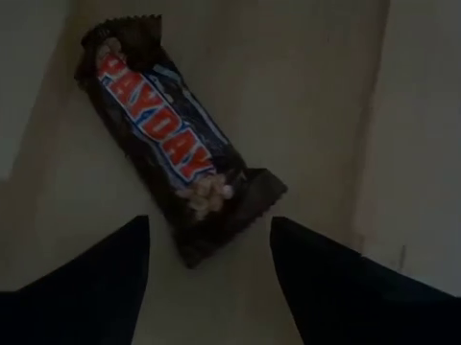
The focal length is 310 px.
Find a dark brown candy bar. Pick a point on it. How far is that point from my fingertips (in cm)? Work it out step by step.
Where the fingertips would meet: pixel (215, 228), depth ≈ 10.9 cm
Dark brown candy bar: pixel (212, 193), depth ≈ 10.7 cm
Ahead = object depth − fingertip depth = 10.7 − 10.9 = -0.2 cm
Right of the fingertips ≈ -0.1 cm
Down from the fingertips ≈ -1.2 cm
Straight-line distance = √(ahead² + right² + down²) = √((-0.2)² + (-0.1)² + (-1.2)²) = 1.2 cm
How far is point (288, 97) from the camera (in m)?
0.130
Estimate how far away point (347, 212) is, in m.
0.122
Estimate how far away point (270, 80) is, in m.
0.132
